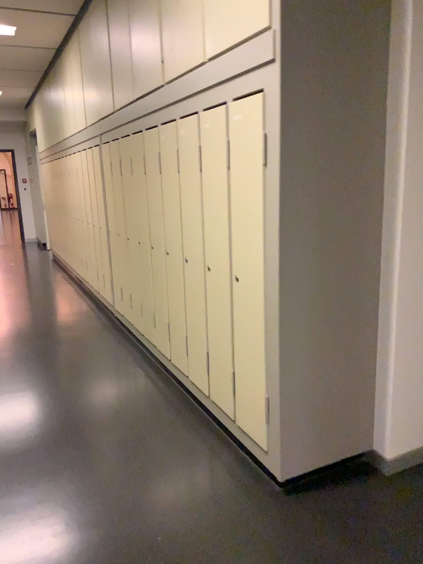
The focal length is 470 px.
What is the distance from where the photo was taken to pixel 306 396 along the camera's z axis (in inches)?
82.0

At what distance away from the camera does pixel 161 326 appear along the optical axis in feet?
11.1

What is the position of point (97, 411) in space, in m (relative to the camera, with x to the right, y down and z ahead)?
(-0.71, 0.86, 2.94)

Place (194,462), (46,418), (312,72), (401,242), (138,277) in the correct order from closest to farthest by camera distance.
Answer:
(312,72) → (401,242) → (194,462) → (46,418) → (138,277)

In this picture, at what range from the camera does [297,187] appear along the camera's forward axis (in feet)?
6.13

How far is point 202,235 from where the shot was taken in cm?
253

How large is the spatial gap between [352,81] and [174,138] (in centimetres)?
118

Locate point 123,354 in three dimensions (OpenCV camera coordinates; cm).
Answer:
(-73, 66, 393)

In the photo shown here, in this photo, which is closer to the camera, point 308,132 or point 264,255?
point 308,132

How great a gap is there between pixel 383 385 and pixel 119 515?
133 cm

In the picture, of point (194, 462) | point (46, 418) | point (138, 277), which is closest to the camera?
point (194, 462)

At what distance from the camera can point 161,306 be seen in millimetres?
3338

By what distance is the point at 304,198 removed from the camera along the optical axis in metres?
1.89

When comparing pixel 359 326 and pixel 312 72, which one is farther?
pixel 359 326

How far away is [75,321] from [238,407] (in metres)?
2.89

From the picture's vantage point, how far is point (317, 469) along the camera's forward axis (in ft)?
7.39

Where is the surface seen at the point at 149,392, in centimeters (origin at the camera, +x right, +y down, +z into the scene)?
(-42, 80, 321)

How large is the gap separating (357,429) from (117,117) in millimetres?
2842

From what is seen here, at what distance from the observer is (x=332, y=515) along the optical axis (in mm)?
1991

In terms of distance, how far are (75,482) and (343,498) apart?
4.14ft

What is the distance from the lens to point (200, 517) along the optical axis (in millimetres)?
2000

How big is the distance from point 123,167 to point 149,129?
76 cm

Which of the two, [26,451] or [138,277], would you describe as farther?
[138,277]
